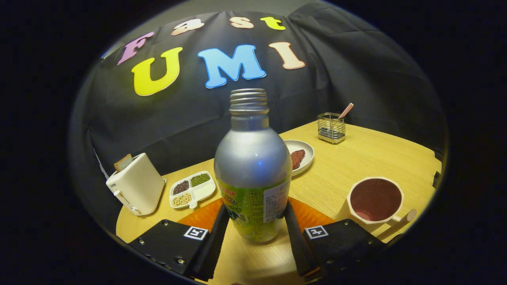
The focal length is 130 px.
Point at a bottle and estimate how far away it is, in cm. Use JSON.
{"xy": [252, 156], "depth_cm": 8.0}
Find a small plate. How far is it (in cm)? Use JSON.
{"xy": [294, 145], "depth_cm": 40.6}
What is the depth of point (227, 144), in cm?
8.7
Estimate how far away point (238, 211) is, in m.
0.096
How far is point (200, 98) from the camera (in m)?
0.510
